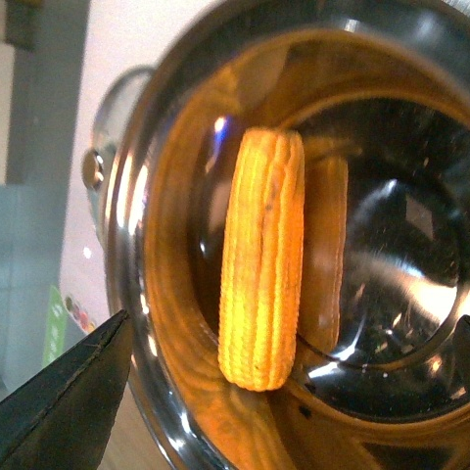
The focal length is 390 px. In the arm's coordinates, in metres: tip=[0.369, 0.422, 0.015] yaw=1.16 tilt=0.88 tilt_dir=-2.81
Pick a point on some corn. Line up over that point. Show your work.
Corn: at (262, 257)
Going straight down, the gripper lands at: (438, 300)
Offset right in the image ≈ -0.079 m
Offset up in the image ≈ 0.023 m
Image right, in the arm's axes = (cos(yaw), sin(yaw)) = (cos(1.16), sin(1.16)) = (0.399, 0.917)
Image up, in the arm's axes = (-sin(yaw), cos(yaw)) = (-0.917, 0.399)
Move = offset right × image right + offset up × image up = -0.079 × (0.399, 0.917) + 0.023 × (-0.917, 0.399) = (-0.053, -0.063) m
Goal = tip + move = (0.369, 0.422) + (-0.053, -0.063) = (0.316, 0.359) m
Distance to move = √((-0.053)² + (-0.063)²) = 0.082 m
Lined up before moving (within 0.02 m)? 0.082 ≥ 0.02, so no
